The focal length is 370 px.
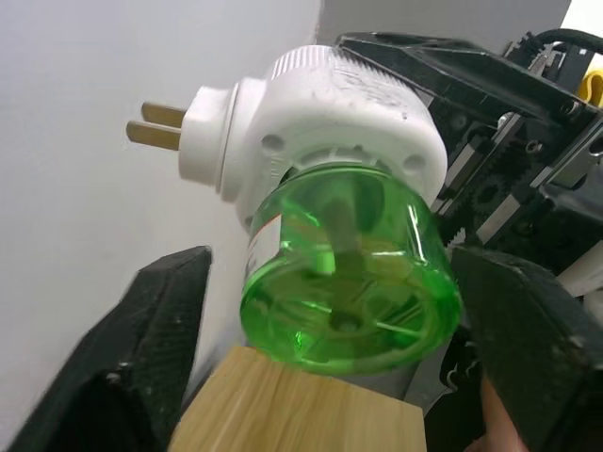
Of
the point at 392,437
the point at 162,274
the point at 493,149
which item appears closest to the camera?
the point at 162,274

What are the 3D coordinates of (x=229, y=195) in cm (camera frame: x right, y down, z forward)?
(-1.9, -0.8, 10.1)

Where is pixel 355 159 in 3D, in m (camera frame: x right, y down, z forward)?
(0.014, -0.016, 0.092)

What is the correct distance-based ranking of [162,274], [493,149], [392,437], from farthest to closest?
[392,437], [493,149], [162,274]

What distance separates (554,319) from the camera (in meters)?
0.07

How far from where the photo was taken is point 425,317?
82 mm

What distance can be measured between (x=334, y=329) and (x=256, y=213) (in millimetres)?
33

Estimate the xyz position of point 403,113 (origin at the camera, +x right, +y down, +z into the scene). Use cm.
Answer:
(2.5, -2.7, 8.8)

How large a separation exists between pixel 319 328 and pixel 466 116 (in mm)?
73

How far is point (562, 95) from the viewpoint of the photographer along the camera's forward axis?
0.319 ft

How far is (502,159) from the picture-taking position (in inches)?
4.39

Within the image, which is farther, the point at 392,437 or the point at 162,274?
the point at 392,437

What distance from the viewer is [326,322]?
86 mm

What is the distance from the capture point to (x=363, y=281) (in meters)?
0.08

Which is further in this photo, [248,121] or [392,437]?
[392,437]

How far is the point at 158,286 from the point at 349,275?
0.04 m

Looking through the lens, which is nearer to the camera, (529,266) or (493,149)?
(529,266)

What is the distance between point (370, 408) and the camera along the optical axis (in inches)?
19.22

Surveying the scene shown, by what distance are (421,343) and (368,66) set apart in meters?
0.07

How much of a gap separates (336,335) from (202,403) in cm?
39.8

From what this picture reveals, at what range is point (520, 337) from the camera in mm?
71

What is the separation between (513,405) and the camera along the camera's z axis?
0.237 feet
